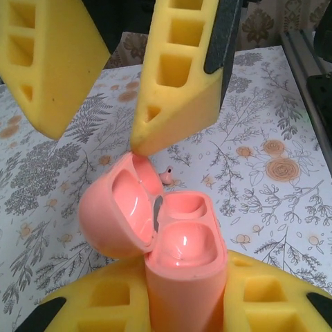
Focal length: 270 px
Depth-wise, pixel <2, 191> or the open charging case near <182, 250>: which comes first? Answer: The open charging case near <182, 250> is closer.
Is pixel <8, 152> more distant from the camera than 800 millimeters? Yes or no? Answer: No.
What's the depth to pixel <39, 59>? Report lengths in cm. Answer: Estimated at 9.5 centimeters.
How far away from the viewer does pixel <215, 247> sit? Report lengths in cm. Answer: Estimated at 6.8 centimeters.
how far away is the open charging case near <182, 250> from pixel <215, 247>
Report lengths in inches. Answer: It's about 0.4 inches.
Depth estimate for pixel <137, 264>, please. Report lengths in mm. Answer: About 78 millimeters from the camera.
